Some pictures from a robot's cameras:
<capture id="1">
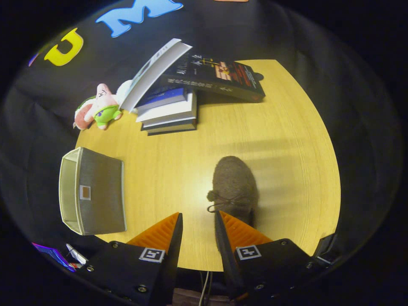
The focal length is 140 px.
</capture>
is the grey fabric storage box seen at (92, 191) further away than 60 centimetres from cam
Nope.
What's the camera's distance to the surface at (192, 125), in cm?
35.9
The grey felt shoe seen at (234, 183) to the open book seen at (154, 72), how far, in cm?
30.8
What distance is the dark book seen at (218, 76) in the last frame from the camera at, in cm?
29.6
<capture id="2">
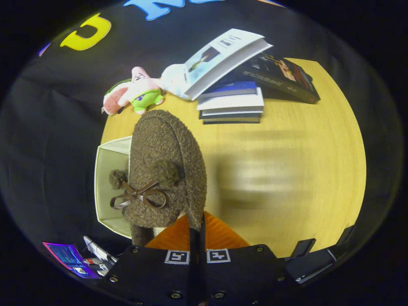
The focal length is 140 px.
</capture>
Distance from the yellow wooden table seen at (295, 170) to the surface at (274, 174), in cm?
5.7
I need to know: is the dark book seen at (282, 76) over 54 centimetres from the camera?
Nope.
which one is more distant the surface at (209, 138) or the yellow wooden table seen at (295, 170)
surface at (209, 138)
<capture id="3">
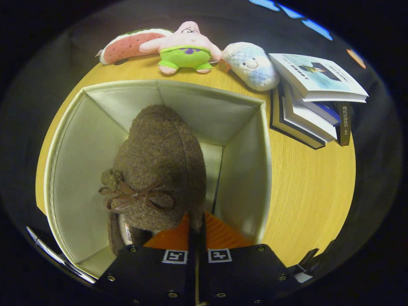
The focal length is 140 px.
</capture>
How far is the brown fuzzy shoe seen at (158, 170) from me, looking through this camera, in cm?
11.6
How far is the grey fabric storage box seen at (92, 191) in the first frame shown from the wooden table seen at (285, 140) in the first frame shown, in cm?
50.1
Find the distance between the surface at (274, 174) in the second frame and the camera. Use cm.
30.6
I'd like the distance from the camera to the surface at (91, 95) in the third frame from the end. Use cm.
60.1
